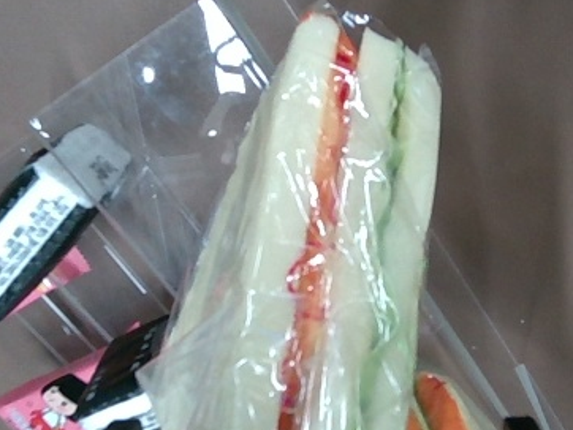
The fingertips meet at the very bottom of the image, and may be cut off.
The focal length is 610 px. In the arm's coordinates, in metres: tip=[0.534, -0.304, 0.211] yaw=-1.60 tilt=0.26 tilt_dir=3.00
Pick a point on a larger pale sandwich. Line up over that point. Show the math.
Larger pale sandwich: at (314, 340)
Where the gripper would land: (329, 423)
Offset right in the picture ≈ -0.002 m
Offset up in the picture ≈ 0.028 m
Picture right, in the arm's axes = (cos(yaw), sin(yaw)) = (cos(-1.60), sin(-1.60)) = (-0.029, -1.000)
Picture up, in the arm's axes = (-sin(yaw), cos(yaw)) = (1.000, -0.029)
Move = offset right * picture right + offset up * picture up = -0.002 * (-0.029, -1.000) + 0.028 * (1.000, -0.029) = (0.028, 0.001) m
Target = tip + move = (0.534, -0.304) + (0.028, 0.001) = (0.562, -0.303) m
Distance to move = sqrt(0.028^2 + 0.001^2) = 0.028 m
Lined up before moving (within 0.02 m)? 0.028 >= 0.02, so no
